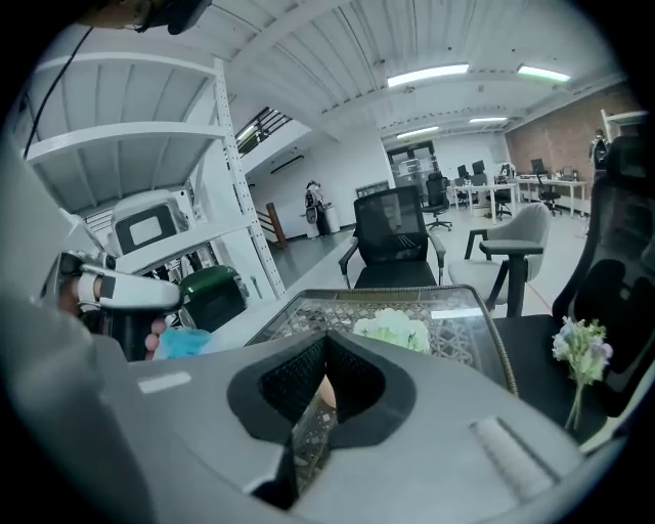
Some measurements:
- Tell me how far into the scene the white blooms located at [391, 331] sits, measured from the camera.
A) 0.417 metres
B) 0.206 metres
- B
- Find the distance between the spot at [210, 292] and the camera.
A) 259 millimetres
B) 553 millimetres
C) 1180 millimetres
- B
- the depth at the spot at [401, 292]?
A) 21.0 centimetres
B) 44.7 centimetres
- B
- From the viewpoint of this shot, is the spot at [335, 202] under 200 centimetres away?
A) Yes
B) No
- B
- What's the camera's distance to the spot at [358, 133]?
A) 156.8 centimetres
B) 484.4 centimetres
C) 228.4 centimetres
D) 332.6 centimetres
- D
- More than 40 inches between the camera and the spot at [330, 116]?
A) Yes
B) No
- A
